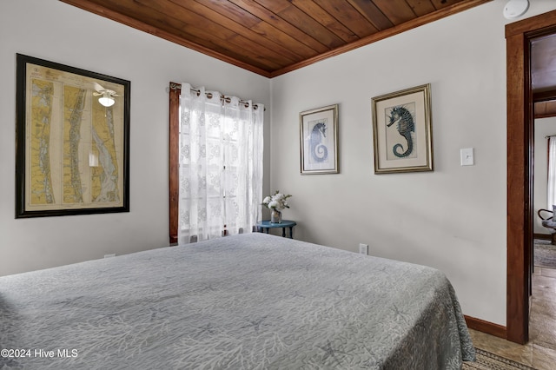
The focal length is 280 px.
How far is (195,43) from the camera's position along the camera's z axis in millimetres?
2787

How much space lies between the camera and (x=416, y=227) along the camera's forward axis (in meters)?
2.41

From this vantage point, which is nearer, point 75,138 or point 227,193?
point 75,138

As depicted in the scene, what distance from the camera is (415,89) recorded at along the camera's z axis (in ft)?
7.86

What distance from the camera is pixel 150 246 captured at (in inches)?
98.3

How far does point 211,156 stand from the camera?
2.88 metres

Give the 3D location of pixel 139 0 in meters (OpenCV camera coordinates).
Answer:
(-1.05, -1.40, 2.11)

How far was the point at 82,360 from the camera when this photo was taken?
63 cm

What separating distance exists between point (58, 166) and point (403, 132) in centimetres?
277

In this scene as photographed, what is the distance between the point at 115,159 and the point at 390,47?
8.59ft

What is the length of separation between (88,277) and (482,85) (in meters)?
2.78

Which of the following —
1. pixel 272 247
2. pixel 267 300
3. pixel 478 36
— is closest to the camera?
pixel 267 300

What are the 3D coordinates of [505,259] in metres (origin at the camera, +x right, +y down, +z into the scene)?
(1.64, 0.54, 2.01)

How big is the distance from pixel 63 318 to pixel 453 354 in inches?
57.4

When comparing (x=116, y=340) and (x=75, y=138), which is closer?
(x=116, y=340)

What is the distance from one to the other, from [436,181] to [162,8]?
2.62 m

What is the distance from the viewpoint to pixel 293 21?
2402mm

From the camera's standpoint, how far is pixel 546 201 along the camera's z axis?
5.67 meters

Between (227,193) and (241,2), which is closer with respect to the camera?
(241,2)

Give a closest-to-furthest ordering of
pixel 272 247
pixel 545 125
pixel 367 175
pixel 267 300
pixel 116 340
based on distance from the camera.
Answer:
pixel 116 340
pixel 267 300
pixel 272 247
pixel 367 175
pixel 545 125

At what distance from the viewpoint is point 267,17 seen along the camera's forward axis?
234cm

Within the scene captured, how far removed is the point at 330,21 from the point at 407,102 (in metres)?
0.98

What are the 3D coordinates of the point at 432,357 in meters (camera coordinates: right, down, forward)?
(0.54, 0.61, 0.98)
